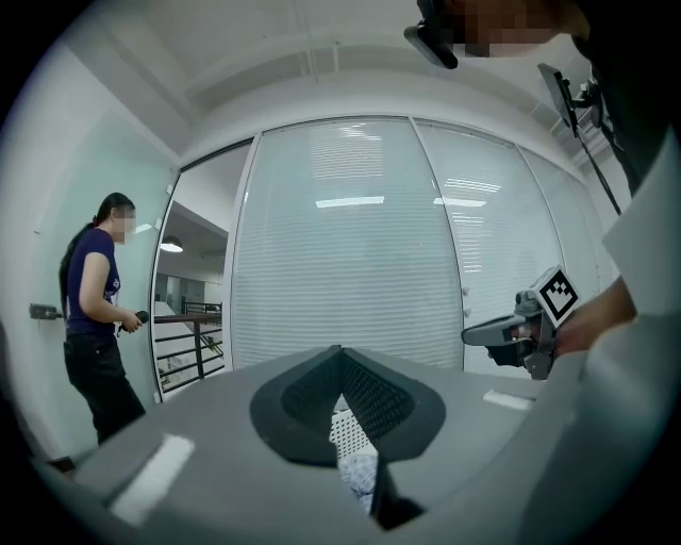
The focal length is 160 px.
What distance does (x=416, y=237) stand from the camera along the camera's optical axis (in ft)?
2.330

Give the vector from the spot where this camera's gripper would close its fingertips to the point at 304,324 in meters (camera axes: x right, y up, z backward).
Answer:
(-0.162, -0.186, -0.567)

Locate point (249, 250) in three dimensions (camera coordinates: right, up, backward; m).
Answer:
(-0.463, 0.098, -0.758)

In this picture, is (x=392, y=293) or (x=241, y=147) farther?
(x=241, y=147)

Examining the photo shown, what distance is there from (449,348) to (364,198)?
829 millimetres

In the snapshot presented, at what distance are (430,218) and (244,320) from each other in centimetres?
105.1

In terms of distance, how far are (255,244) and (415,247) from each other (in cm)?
78.4

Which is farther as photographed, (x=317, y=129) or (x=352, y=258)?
(x=317, y=129)

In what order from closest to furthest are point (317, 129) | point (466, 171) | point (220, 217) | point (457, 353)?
1. point (457, 353)
2. point (466, 171)
3. point (317, 129)
4. point (220, 217)

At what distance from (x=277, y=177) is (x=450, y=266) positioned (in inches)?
41.28

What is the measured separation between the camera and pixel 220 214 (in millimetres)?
1856

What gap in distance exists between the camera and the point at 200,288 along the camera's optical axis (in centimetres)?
451.2

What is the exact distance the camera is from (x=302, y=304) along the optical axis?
69.3cm

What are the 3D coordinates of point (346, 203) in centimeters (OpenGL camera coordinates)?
(3.3, 32.9, -76.4)

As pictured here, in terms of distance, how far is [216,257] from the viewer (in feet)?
12.021

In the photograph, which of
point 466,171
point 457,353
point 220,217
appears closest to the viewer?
point 457,353

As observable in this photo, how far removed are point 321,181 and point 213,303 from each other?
229.61 inches

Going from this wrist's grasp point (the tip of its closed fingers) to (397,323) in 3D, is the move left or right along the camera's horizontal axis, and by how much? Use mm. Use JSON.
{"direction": "right", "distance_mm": 241}

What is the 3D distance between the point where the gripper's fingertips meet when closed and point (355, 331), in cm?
59.0

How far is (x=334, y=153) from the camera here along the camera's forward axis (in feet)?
2.726

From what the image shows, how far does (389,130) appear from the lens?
85.0 centimetres

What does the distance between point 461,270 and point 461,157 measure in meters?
0.812

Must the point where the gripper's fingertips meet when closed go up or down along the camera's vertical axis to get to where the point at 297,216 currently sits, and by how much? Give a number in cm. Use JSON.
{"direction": "up", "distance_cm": 32.1}

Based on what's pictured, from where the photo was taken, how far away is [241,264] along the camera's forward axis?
2.457 feet

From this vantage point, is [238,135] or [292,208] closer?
[292,208]

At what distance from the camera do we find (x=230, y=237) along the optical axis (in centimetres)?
76.3

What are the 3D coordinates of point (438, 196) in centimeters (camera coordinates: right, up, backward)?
(53.3, 39.6, -73.9)
